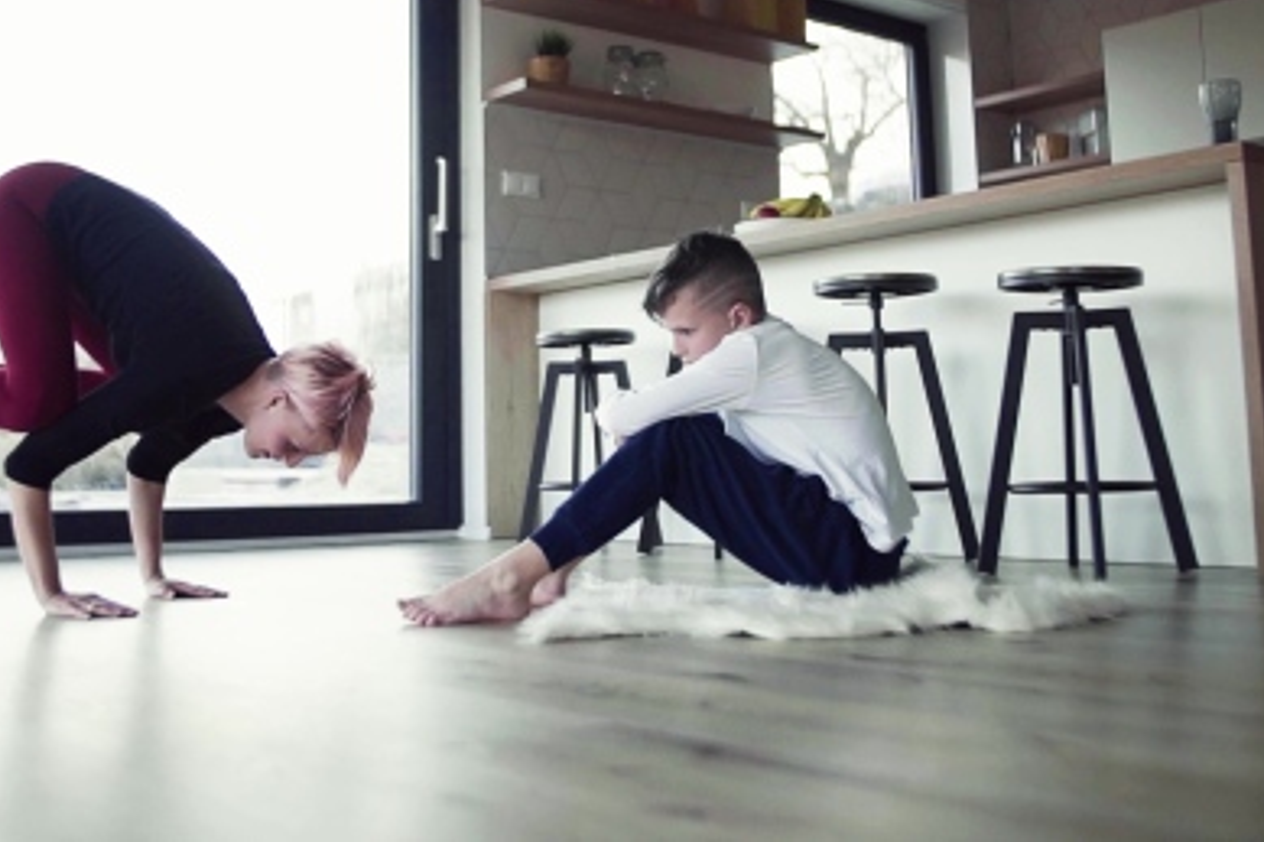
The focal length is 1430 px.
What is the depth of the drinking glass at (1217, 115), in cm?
309.2
